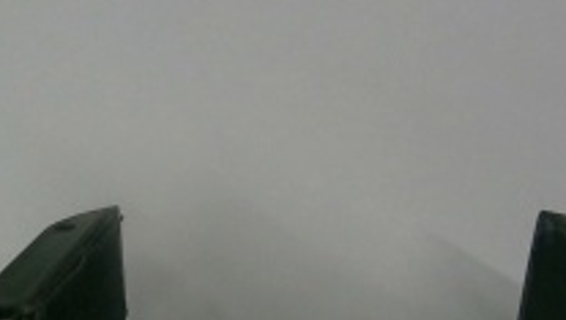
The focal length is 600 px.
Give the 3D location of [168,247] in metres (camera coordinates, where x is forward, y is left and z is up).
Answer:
(0.140, 0.027, -0.021)

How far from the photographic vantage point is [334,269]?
0.140 metres

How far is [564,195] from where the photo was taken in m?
0.158

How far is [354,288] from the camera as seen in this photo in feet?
0.451

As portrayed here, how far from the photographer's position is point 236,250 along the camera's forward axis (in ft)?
0.462

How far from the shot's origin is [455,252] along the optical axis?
0.145 metres

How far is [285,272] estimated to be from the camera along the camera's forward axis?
0.455ft

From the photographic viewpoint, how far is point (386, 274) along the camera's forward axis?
141mm

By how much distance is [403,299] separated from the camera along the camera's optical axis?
137mm

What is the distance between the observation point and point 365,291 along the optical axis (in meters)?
0.137
